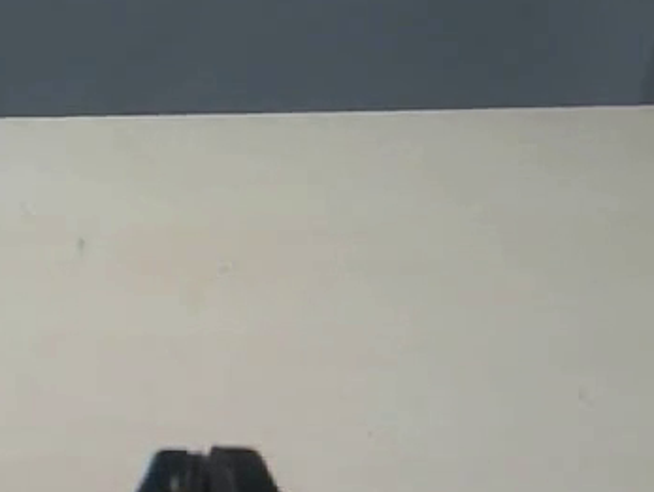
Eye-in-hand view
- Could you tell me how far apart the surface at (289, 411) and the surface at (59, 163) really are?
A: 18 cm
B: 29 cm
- B
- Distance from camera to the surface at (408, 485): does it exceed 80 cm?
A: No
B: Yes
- A
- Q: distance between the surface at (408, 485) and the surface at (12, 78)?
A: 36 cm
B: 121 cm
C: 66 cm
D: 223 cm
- C
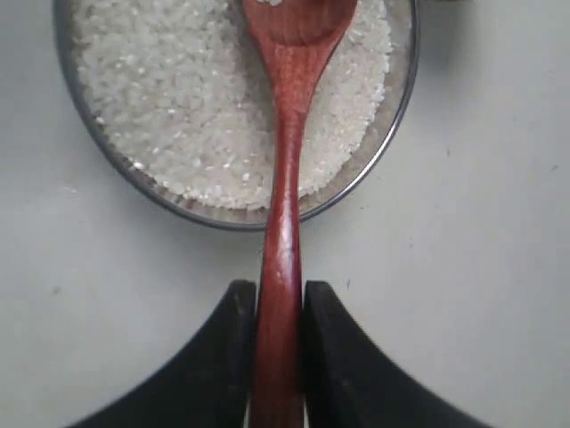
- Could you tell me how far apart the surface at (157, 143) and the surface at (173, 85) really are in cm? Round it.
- 2 cm
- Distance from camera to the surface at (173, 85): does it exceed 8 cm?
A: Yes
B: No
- A
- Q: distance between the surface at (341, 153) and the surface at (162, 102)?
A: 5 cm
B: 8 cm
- B
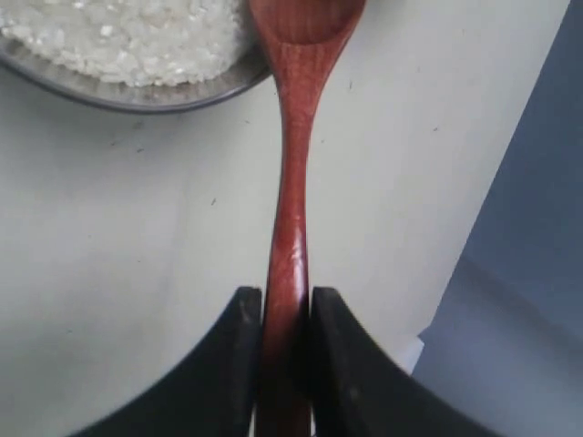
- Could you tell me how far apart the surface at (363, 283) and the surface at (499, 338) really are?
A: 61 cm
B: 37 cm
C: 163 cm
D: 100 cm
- A
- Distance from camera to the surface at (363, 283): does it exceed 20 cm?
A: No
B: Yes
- B
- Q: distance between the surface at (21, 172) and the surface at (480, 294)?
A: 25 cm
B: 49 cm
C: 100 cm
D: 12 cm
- C
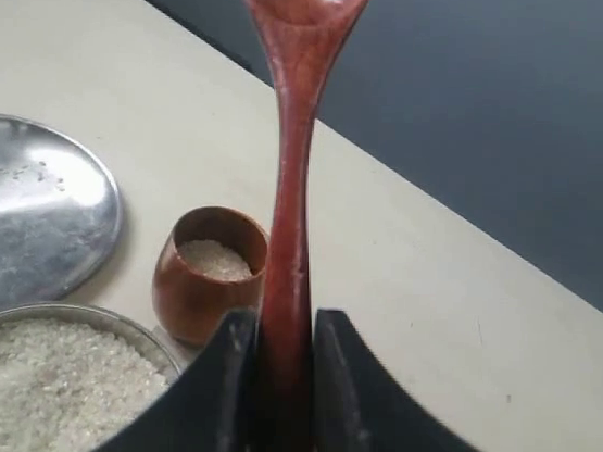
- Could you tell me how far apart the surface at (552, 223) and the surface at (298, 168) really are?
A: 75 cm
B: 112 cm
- A
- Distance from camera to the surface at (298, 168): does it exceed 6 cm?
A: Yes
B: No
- A
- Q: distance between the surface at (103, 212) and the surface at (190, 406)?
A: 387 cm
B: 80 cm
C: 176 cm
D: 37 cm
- D
